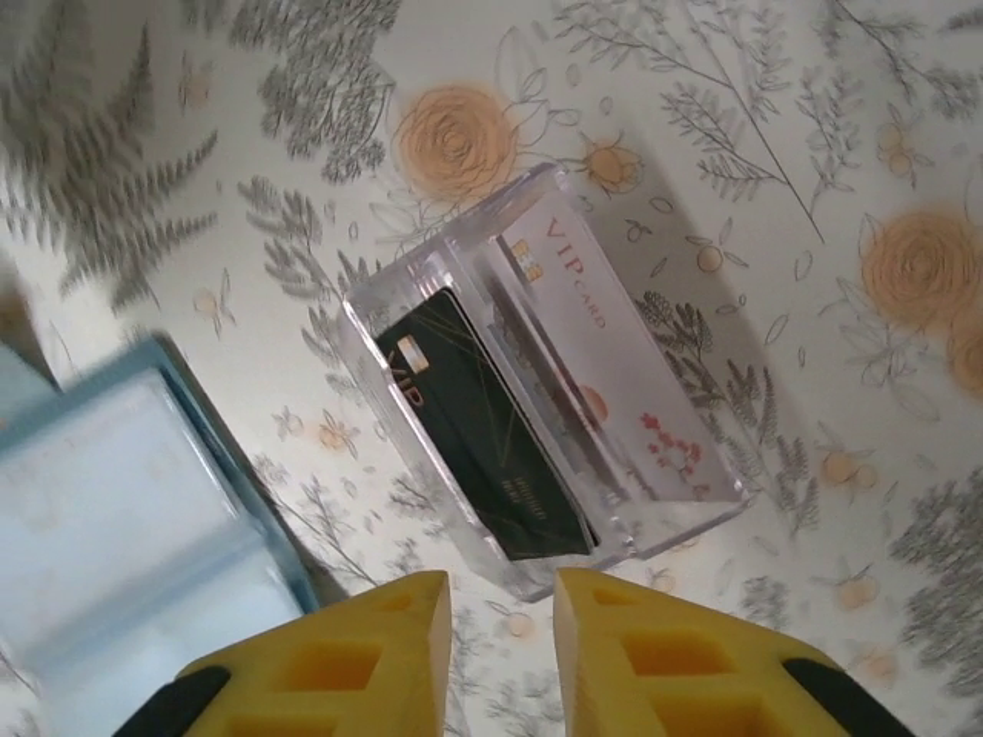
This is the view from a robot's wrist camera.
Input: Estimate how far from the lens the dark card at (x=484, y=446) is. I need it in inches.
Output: ~7.1 in
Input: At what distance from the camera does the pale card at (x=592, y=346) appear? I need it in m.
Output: ~0.160 m
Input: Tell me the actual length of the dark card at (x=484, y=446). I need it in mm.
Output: ~85 mm
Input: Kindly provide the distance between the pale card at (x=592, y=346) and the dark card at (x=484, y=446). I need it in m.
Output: ~0.046 m
